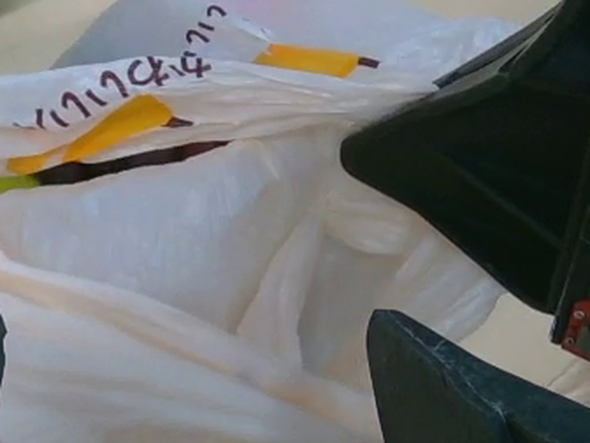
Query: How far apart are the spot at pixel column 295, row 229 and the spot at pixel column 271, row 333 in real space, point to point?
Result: approx. 0.032 meters
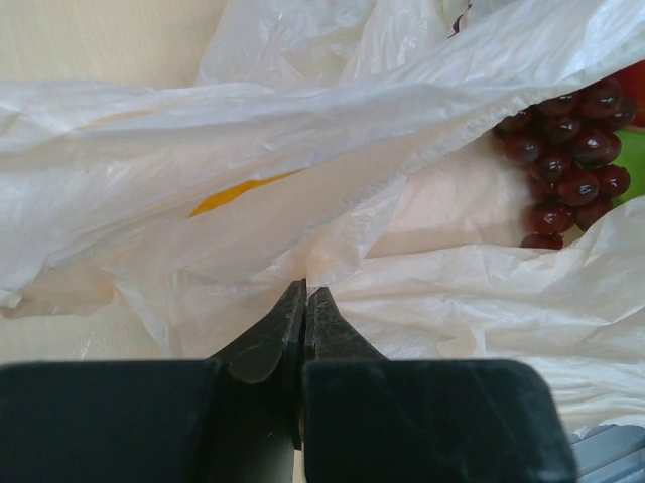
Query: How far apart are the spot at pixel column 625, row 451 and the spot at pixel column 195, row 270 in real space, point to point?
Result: approx. 0.363 meters
